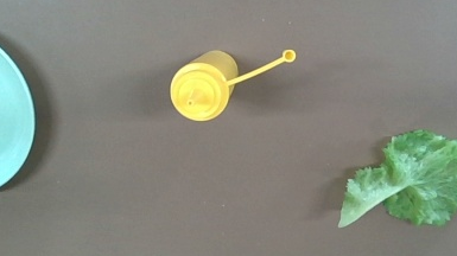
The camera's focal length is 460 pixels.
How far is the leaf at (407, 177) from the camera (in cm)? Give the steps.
Physical size ≈ 10.2 cm
Edges: (406, 133), (408, 220)
Apparent size = sqrt((408 - 406)^2 + (220 - 133)^2) = 87 px
Depth = focal length * physical size / apparent size = 460 * 10.2 / 87 = 53.9 cm
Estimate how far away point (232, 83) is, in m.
0.378
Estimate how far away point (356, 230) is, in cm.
54.6
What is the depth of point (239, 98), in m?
0.510
